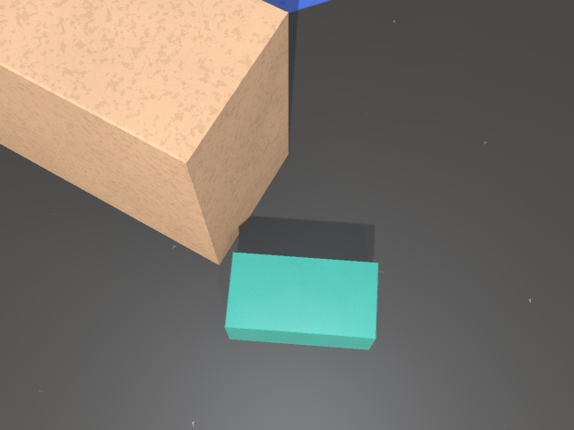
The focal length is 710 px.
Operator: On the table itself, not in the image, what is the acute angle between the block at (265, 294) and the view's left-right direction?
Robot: 4 deg
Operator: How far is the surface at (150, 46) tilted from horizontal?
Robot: 0 deg
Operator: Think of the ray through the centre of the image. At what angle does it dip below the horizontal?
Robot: 70 deg
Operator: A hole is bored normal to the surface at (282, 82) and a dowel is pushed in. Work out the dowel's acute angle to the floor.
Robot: 0 deg
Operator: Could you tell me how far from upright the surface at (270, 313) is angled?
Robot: 90 deg
